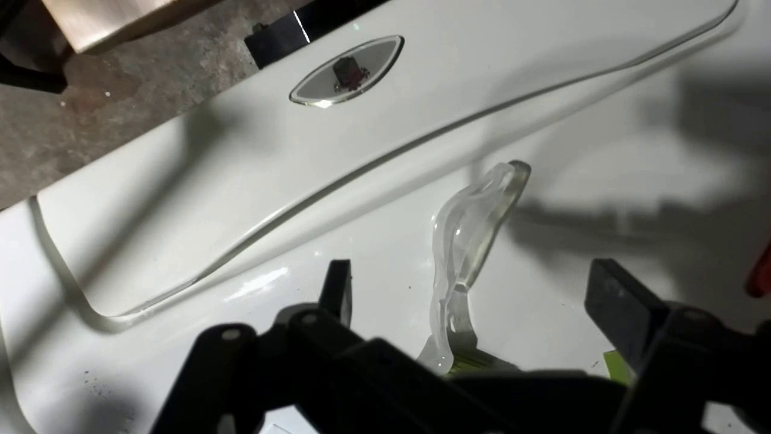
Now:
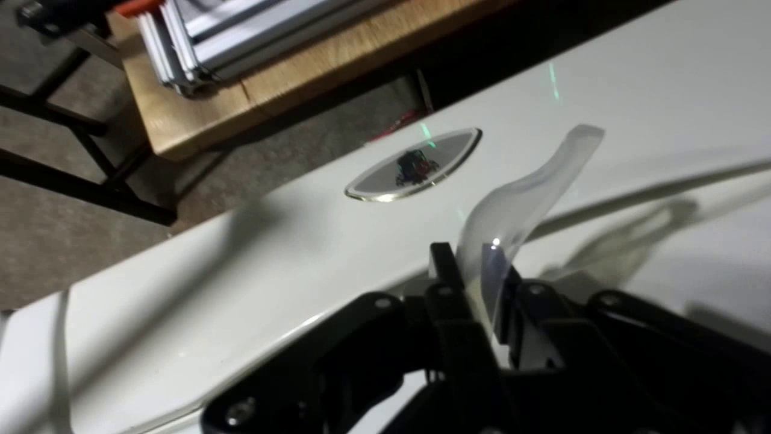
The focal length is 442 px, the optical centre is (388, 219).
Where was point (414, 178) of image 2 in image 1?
[349, 85]
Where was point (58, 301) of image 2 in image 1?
[28, 210]
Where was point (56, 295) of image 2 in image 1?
[24, 206]
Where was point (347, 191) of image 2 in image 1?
[291, 97]
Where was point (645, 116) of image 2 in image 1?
[532, 28]
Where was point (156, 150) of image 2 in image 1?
[75, 48]
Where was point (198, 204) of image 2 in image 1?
[88, 66]
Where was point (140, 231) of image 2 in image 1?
[24, 101]
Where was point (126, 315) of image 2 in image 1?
[108, 217]
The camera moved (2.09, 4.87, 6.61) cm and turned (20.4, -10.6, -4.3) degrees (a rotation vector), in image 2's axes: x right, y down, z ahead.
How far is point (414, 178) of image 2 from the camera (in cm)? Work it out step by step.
Same point in image 1: (349, 85)
Lens distortion: small
With the camera's turn undone = (349, 85) rotated by (-20.4, 10.6, 4.3) degrees = (436, 247)
Shift in y = 247 − 178 = 69 px
Pixels from centre = 247 − 219 = 28 px
Depth = (focal length × move down − pixels from centre × move ahead) / shift = (442 × 4.87 − 28 × 6.61) / 69 = (2152.54 − 185.08) / 69 = 1967.46 / 69 = 28.5 cm
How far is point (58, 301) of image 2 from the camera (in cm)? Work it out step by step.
Same point in image 1: (28, 210)
Lens distortion: small
With the camera's turn undone = (28, 210) rotated by (-20.4, 10.6, 4.3) degrees = (131, 342)
Shift in x = 131 − 58 = 73 px
Pixels from centre = 131 − 388 = -257 px
Depth = (focal length × move right − pixels from centre × move ahead) / shift = (442 × 2.09 − (-257) × 6.61) / 73 = (923.78 − (-1698.77)) / 73 = 2622.55 / 73 = 35.9 cm
